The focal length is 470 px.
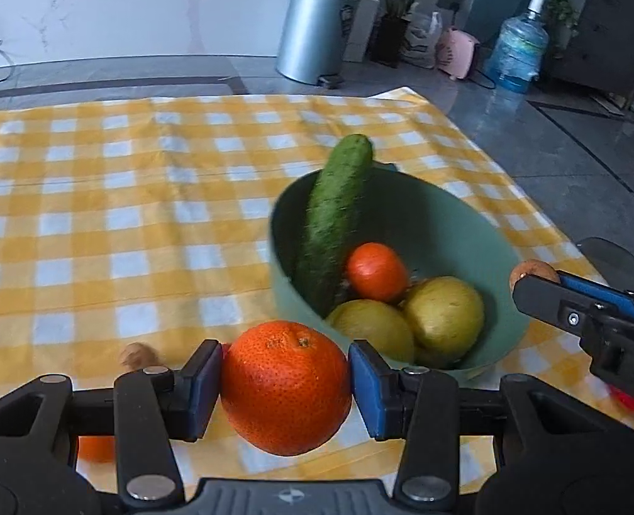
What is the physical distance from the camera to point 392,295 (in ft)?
1.059

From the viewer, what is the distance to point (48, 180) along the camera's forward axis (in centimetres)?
39.6

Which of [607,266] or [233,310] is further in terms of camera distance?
[607,266]

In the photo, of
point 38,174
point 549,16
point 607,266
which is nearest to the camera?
point 38,174

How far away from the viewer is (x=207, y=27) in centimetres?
157.1

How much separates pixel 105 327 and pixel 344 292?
17.3 cm

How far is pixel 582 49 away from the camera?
232.9cm

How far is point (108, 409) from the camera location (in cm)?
9.1

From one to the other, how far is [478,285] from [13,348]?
1.180 feet

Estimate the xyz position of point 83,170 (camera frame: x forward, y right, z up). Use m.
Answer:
(0.418, -0.230, 0.085)

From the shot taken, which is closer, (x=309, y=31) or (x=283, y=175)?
(x=283, y=175)

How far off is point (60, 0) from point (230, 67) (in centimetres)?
68.6

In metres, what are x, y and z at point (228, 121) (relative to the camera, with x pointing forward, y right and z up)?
(0.540, -0.105, 0.164)

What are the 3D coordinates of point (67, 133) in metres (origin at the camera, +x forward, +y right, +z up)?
(0.453, -0.274, 0.136)

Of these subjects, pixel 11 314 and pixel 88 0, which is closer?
pixel 11 314

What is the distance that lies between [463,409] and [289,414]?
0.174 feet

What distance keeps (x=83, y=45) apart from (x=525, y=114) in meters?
1.990

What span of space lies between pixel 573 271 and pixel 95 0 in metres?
1.614

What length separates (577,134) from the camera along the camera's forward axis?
7.033 feet

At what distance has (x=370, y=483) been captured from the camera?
0.063 m

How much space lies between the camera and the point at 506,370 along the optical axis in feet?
1.180

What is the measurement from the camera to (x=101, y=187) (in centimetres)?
40.6

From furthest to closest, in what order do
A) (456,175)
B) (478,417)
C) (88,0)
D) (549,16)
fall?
(549,16), (88,0), (456,175), (478,417)
